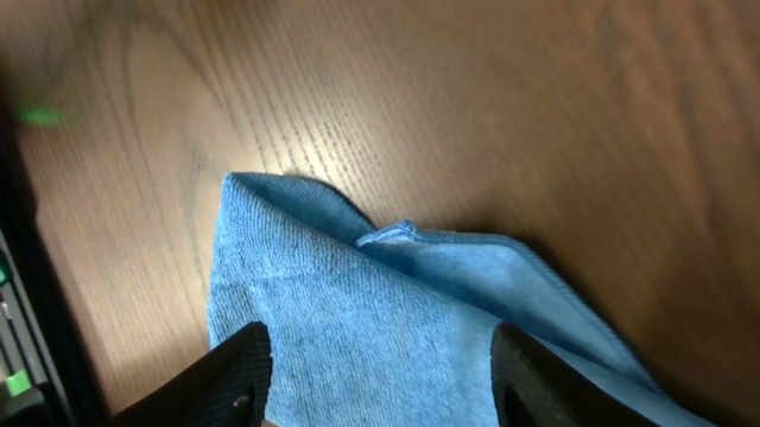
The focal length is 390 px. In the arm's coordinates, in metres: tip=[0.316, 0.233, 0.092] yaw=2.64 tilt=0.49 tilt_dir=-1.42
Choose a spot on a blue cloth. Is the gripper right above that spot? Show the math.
Blue cloth: pixel (381, 303)
Where the gripper would land: (437, 277)
Error right in the picture ≈ -0.021 m
Error up in the picture ≈ -0.009 m
Picture right, in the arm's axes = (cos(yaw), sin(yaw)) = (cos(2.64), sin(2.64)) = (-0.877, 0.481)
Picture up, in the arm's axes = (-sin(yaw), cos(yaw)) = (-0.481, -0.877)
Move = error right * picture right + error up * picture up = -0.021 * (-0.877, 0.481) + (-0.009) * (-0.481, -0.877) = (0.023, -0.002) m
New position = tip + move = (0.316, 0.233) + (0.023, -0.002) = (0.339, 0.231) m
Distance to move = sqrt(0.023^2 + (-0.002)^2) = 0.023 m
Lined up (within 0.02 m)? 0.023 >= 0.02, so no
